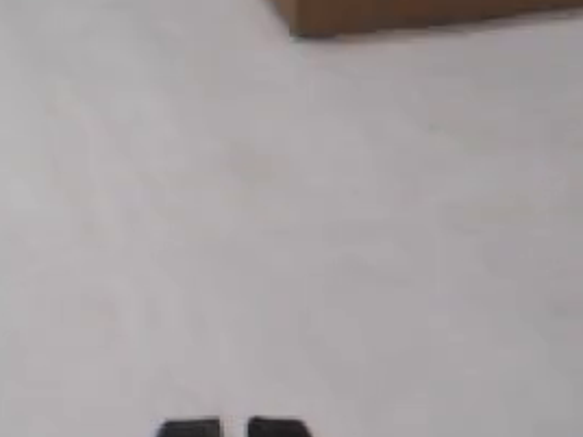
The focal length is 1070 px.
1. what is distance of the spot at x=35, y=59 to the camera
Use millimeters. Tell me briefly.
The spot at x=35, y=59 sits 356 mm from the camera.
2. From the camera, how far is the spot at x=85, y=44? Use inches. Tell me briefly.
Seen from the camera, the spot at x=85, y=44 lies at a depth of 14.3 in.
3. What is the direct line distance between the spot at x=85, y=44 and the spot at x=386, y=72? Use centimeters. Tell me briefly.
Between the spot at x=85, y=44 and the spot at x=386, y=72, the distance is 10.3 cm.
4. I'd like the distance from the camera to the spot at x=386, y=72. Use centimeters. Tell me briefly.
The distance between the lens and the spot at x=386, y=72 is 36.9 cm.
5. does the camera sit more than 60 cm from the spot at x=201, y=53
no
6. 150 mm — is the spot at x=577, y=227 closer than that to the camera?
no
